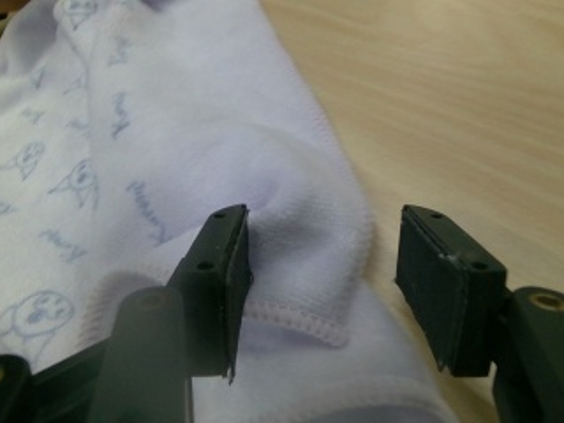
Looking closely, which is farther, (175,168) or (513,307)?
(175,168)

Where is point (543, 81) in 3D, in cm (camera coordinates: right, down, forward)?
(9.4, -4.7, 13.5)

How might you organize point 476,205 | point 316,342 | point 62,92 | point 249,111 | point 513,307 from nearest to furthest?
1. point 513,307
2. point 316,342
3. point 476,205
4. point 249,111
5. point 62,92

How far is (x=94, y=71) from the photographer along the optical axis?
0.198 metres

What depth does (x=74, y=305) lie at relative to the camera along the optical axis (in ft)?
0.430

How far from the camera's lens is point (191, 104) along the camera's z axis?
0.172 meters

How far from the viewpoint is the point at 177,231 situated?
5.07 inches

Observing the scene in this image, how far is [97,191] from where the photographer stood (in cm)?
15.7

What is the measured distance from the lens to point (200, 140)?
150 millimetres

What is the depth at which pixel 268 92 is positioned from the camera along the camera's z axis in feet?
0.548

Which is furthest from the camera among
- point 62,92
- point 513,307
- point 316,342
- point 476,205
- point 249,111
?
point 62,92

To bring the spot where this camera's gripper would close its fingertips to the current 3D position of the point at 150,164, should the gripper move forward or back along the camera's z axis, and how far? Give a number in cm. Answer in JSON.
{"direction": "forward", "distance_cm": 3.7}

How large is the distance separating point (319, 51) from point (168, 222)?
110 mm

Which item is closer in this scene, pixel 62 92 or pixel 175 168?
pixel 175 168

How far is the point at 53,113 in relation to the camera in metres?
0.221

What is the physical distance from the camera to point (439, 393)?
8.7cm

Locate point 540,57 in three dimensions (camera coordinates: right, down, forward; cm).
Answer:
(9.6, -5.7, 13.9)

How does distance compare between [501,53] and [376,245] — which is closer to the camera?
[376,245]

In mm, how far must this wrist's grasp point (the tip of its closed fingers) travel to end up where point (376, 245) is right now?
17

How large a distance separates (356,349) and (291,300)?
19 millimetres

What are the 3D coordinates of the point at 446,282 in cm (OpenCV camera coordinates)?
(3.2, 1.4, 7.2)

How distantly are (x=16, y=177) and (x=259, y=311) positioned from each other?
0.175 metres

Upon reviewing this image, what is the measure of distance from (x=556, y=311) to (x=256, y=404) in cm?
6.6

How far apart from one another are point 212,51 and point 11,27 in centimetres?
15.7

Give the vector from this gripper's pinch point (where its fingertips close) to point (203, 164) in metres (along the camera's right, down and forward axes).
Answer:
(-0.039, -0.025, 0.027)

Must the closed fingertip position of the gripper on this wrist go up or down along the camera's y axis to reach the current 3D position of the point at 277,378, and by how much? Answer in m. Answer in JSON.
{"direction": "down", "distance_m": 0.031}

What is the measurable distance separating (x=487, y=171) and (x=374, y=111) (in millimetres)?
50
